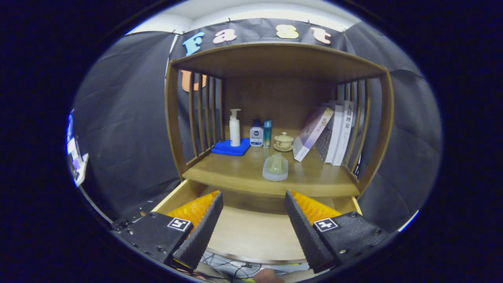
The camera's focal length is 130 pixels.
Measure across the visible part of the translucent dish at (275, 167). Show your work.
Actual size ≈ 7.0 cm
Opposite edges: (263, 165), (288, 167)
Apparent size = √((288 - 263)² + (167 - 165)²) = 25 px
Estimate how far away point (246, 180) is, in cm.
33.0
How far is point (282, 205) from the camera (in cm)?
36.0
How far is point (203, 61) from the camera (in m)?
0.245
